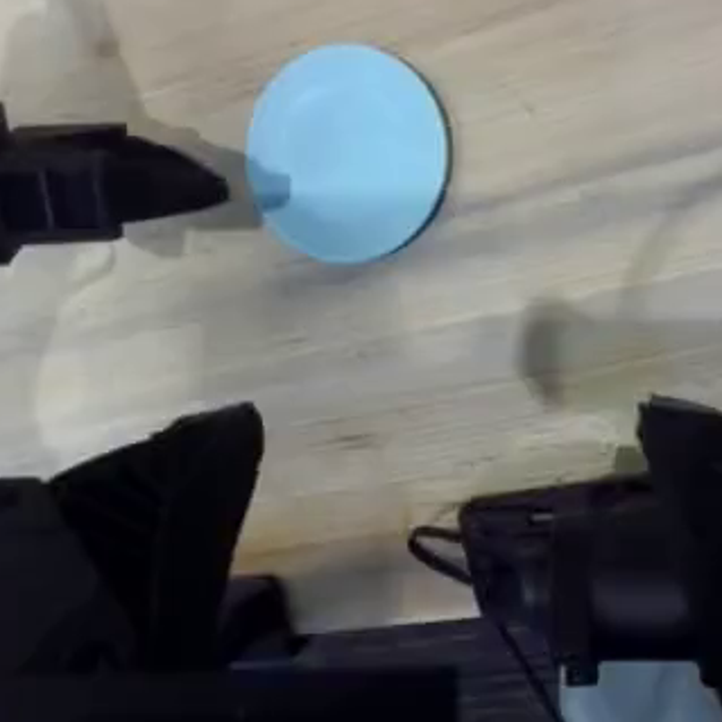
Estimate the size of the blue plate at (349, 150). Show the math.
True size: about 11.4 cm
Edges: (348, 46), (348, 263)
Size in the image = 263 - 46 = 217 px
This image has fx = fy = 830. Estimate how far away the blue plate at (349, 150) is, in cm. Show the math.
Distance from the camera = focal length * true size / size in the image = 830 * 11.4 / 217 = 43.6 cm
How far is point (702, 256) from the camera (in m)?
0.411
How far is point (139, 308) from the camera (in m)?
0.496
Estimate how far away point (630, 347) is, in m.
0.427
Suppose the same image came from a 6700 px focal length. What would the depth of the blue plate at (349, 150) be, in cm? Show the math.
Distance from the camera = focal length * true size / size in the image = 6700 * 11.4 / 217 = 352.0 cm
